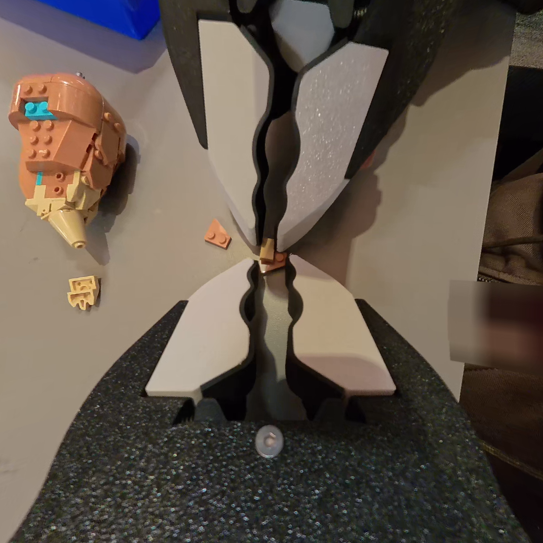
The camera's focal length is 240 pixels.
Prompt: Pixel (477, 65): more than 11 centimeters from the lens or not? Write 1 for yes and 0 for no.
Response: 1

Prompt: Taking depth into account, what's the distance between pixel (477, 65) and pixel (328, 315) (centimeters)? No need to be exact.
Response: Roughly 22 centimeters

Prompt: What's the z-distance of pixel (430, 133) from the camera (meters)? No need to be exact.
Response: Roughly 0.16 meters

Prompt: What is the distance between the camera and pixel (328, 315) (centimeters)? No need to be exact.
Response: Roughly 9 centimeters

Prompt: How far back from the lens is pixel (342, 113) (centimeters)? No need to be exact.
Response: Roughly 9 centimeters

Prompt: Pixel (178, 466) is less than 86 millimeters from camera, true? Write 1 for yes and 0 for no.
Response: 1

